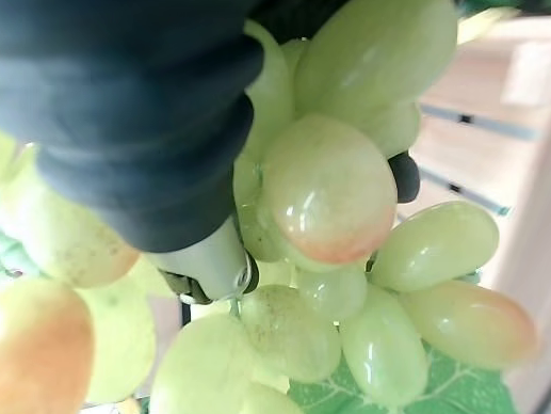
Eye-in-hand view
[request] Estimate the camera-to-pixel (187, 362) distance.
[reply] Seen from the camera, pixel (187, 362) lies at a depth of 3 inches.
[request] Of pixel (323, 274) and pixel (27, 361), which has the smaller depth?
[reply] Between pixel (323, 274) and pixel (27, 361), the one closer to the camera is pixel (27, 361).
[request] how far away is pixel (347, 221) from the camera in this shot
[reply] From where the picture was taken, pixel (347, 221) is about 3 inches away.
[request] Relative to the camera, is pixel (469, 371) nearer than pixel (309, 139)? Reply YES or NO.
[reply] NO
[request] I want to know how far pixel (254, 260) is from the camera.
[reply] The distance from the camera to pixel (254, 260) is 4 inches.
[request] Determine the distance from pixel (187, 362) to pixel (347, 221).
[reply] In the real scene, pixel (187, 362) and pixel (347, 221) are separated by 2 inches, point to point.
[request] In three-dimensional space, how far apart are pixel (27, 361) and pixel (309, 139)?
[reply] The real-world distance between pixel (27, 361) and pixel (309, 139) is approximately 3 inches.
